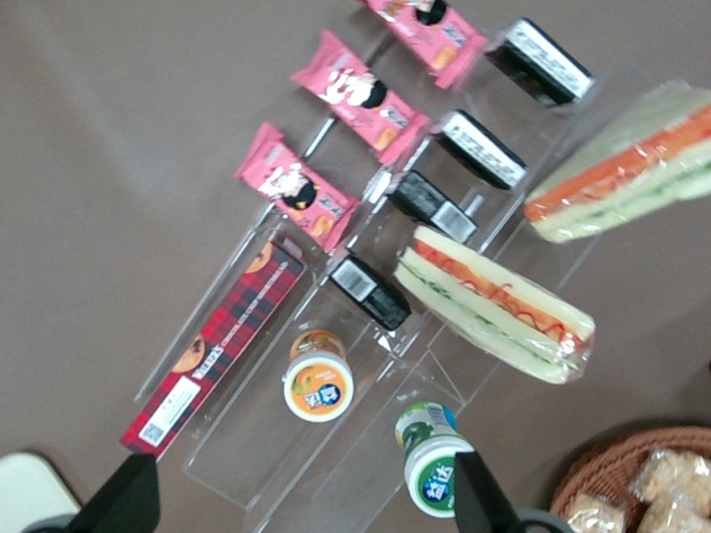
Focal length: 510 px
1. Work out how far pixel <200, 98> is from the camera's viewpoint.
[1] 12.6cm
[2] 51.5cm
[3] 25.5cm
2
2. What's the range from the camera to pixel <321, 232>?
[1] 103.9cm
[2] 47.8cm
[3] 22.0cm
2
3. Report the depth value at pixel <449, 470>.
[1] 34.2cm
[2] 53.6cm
1
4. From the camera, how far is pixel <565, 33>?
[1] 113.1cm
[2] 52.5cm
2
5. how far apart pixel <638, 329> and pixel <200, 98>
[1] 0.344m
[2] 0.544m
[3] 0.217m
2
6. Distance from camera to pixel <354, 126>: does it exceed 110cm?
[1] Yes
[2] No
2
